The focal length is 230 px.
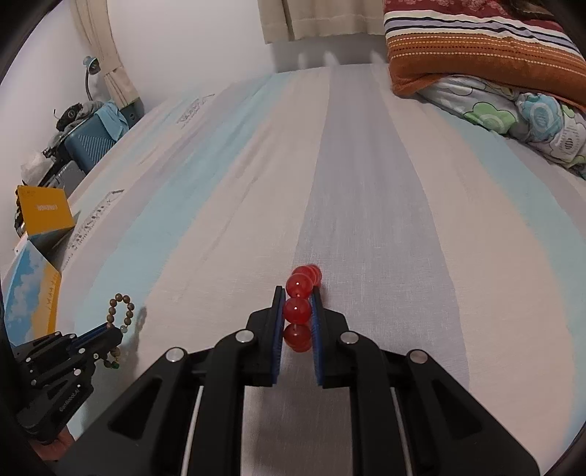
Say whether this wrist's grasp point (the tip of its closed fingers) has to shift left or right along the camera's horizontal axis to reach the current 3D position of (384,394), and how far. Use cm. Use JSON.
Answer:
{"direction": "right", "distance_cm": 2.2}

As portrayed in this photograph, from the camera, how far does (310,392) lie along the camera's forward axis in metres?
0.130

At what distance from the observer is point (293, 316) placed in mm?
103

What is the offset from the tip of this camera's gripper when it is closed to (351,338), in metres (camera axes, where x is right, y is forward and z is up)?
(0.017, -0.056, 0.001)

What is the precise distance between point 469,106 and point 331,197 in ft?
1.582

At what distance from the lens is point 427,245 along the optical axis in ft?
0.632

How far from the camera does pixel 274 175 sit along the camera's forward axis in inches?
12.29

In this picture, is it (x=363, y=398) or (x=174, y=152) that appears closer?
(x=363, y=398)

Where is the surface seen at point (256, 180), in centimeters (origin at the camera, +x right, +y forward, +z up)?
(-6.2, 31.4, 8.4)

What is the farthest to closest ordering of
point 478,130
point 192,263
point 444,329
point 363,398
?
1. point 478,130
2. point 192,263
3. point 444,329
4. point 363,398

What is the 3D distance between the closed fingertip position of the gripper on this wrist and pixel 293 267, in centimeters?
7.4

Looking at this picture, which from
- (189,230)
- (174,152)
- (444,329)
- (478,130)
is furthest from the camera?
(174,152)

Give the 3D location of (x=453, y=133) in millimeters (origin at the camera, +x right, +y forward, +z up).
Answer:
(318, 347, 218)

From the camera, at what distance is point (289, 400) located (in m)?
0.128

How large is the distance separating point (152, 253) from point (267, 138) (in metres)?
0.297

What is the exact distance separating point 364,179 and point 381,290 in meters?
0.156

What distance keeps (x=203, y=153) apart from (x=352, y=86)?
18.27 inches

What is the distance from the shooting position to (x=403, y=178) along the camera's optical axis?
26.6cm

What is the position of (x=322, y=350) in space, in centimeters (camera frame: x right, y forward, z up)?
(0.8, 7.1, -3.8)

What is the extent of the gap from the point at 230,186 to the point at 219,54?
0.883m

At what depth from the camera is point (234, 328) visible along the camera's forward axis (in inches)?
6.70

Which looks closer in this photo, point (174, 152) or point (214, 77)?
point (174, 152)

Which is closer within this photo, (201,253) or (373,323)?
(373,323)

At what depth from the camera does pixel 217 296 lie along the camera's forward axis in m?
0.193

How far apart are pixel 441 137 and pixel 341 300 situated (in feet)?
1.221

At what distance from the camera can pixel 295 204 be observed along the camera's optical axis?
0.261m

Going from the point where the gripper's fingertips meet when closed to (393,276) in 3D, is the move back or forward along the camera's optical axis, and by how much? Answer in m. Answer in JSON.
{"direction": "forward", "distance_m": 0.050}
